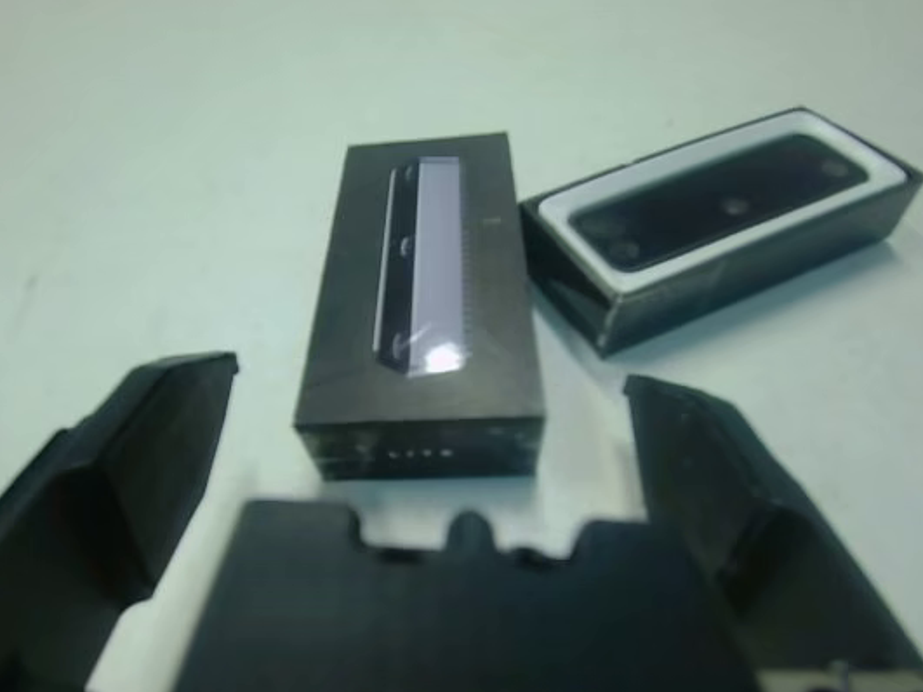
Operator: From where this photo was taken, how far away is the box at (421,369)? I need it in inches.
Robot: 4.4 inches
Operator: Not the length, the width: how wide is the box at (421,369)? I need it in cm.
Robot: 5.1 centimetres
